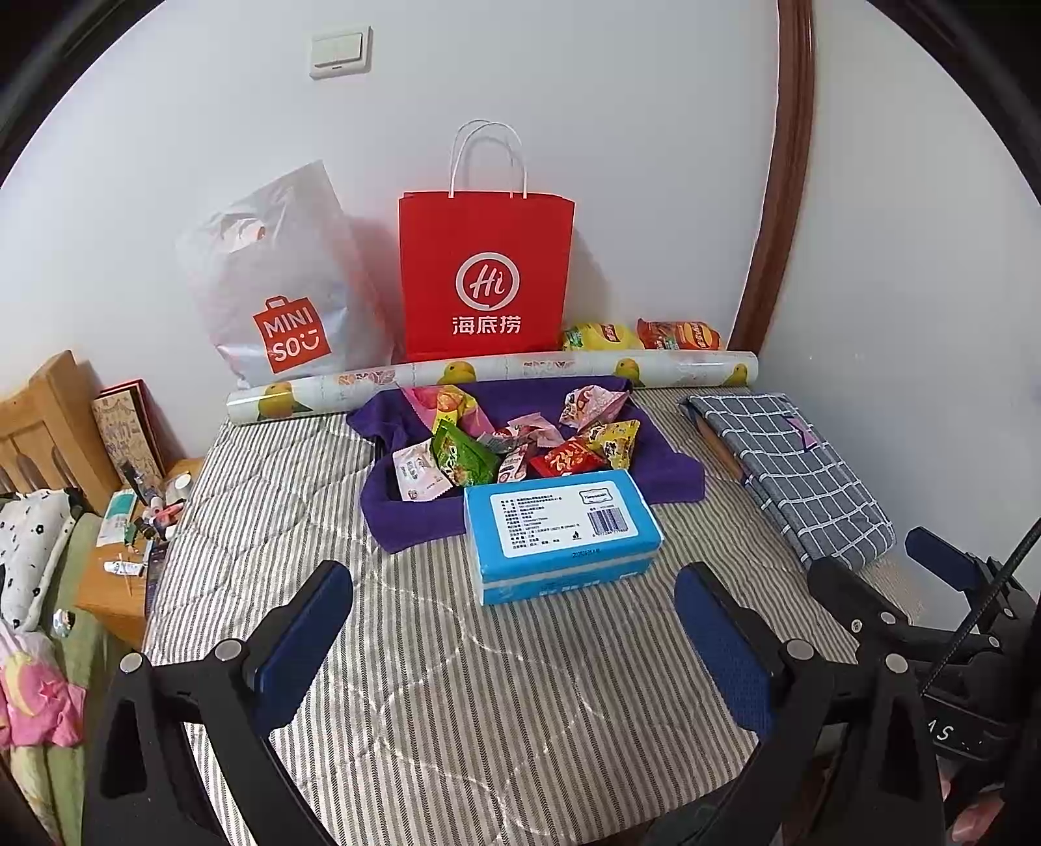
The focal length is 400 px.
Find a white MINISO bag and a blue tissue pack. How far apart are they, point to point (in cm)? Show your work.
White MINISO bag: pixel (276, 277), depth ≈ 38.9 cm
Blue tissue pack: pixel (537, 535), depth ≈ 31.2 cm
Offset across the image ≈ 41.3 cm
Depth offset = 38.9 - 31.2 = 7.7 cm
Distance = √(offset across the image² + depth offset²) = √(41.3² + 7.7²) = 42.0 cm
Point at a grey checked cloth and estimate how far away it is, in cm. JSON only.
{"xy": [822, 509], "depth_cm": 40.1}
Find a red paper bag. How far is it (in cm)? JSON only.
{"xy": [482, 256], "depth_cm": 47.5}
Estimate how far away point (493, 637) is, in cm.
30.0
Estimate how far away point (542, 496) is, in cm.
34.5
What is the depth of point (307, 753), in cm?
20.2
